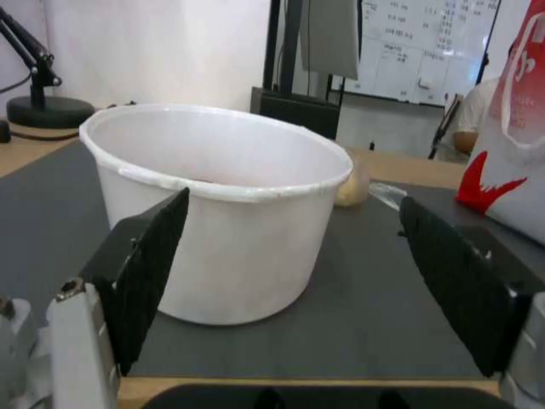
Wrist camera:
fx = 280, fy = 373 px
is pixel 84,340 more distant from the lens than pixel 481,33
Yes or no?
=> No
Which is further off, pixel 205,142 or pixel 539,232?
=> Pixel 539,232
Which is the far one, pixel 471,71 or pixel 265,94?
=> Pixel 471,71
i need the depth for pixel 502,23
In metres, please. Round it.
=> Around 2.77 m
